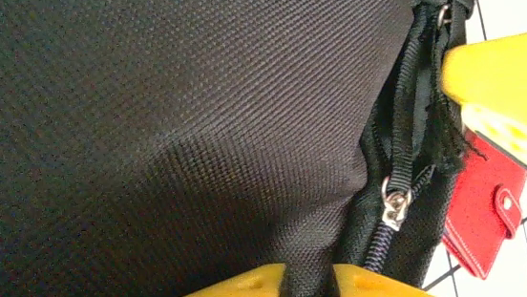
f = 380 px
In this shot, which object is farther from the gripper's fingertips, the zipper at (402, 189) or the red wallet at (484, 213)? red wallet
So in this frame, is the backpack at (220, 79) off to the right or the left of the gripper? left
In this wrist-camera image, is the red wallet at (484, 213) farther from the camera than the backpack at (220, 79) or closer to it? farther
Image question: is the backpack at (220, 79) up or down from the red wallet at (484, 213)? up
